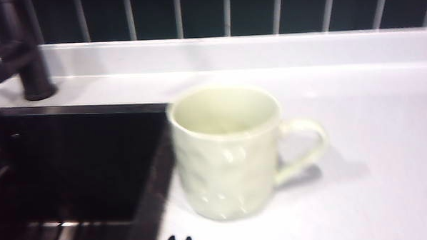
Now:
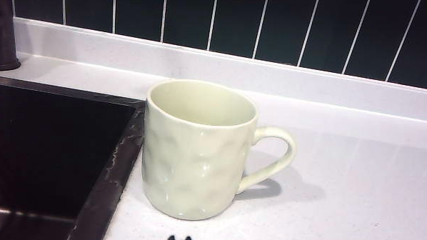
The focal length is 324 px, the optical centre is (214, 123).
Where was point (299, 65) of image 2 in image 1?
[327, 30]
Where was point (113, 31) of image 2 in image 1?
[134, 39]
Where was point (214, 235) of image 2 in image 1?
[258, 233]
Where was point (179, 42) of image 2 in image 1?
[198, 35]
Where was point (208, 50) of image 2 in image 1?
[229, 36]
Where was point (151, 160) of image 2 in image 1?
[185, 172]
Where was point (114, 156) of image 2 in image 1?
[154, 169]
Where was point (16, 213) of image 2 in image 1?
[84, 223]
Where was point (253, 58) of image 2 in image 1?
[277, 33]
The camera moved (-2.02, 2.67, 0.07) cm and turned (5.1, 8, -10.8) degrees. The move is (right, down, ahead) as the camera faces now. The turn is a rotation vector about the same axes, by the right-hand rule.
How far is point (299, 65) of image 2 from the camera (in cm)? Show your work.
Match in image 1: (327, 30)
Lens distortion: small
Without the rotation = (327, 30) rotated by (-5.1, -8, 10.8) degrees = (289, 81)
Parallax in y = 81 - 65 = 16 px
Pixels from centre = 81 - 123 = -42 px
Depth = (focal length · move down - pixels from centre · move ahead) / parallax = (324 · 2.67 - (-42) · 0.07) / 16 = (865.08 - (-2.94)) / 16 = 868.02 / 16 = 54.3 cm
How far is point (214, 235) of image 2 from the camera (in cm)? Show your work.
Match in image 1: (258, 233)
Lens distortion: small
Without the rotation = (258, 233) rotated by (-5.1, -8, 10.8) degrees = (189, 268)
Parallax in y = 268 - 235 = 33 px
Pixels from centre = 268 - 123 = 145 px
Depth = (focal length · move down - pixels from centre · move ahead) / parallax = (324 · 2.67 - 145 · 0.07) / 33 = (865.08 - 10.15) / 33 = 854.93 / 33 = 25.9 cm
